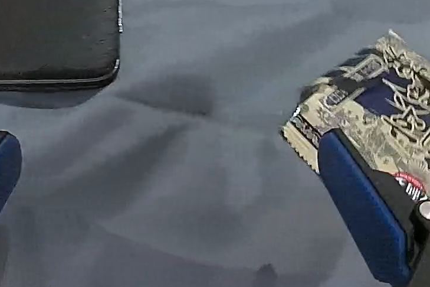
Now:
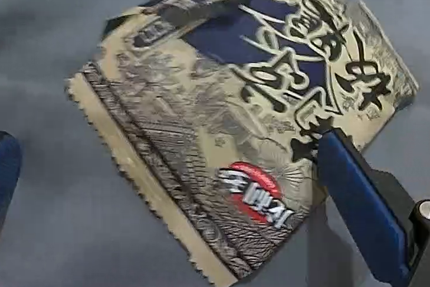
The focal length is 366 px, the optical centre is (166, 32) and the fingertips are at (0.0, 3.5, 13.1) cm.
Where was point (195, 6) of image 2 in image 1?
[363, 79]
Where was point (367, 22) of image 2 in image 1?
out of view
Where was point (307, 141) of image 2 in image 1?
out of view
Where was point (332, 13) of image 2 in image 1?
out of view
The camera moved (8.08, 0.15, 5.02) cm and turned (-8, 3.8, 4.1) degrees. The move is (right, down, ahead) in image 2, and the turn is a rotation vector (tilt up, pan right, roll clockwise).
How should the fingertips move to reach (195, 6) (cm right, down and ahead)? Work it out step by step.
Match in image 1: (363, 79)
Lens distortion: too large to triangulate
Depth by eye ≈ 13.6 cm
Right of the camera = (x − centre x) × depth ÷ focal length = (195 − 166) × 13.6 ÷ 366 = 1.1 cm
Down from the camera = (y − centre y) × depth ÷ focal length = (6 − 32) × 13.6 ÷ 366 = -1.0 cm
Offset = (right, down, depth) − fingertips = (1.1, -1.0, 13.6) − (0.0, 3.5, 13.1) = (1.1, -4.5, 0.5) cm
Between the fingers? no
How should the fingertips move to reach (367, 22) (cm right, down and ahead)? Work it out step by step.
Match in image 1: out of view, so can't triangulate
Depth by eye ≈ 13.7 cm
Right of the camera ≈ 8.4 cm
Down from the camera ≈ -0.4 cm
Offset = (right, down, depth) − fingertips = (8.4, -0.4, 13.7) − (0.0, 3.5, 13.1) = (8.4, -3.9, 0.6) cm
Between the fingers? no
